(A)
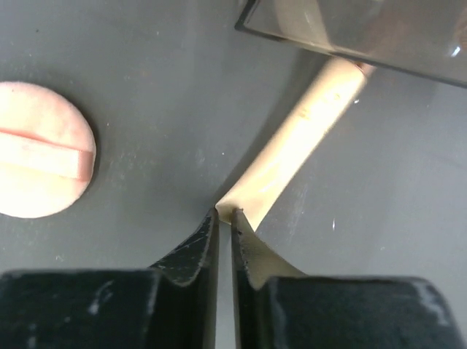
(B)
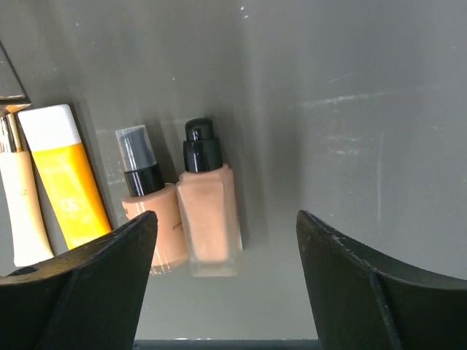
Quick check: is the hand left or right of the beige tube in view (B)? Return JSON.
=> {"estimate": "right"}
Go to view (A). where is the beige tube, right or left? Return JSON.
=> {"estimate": "right"}
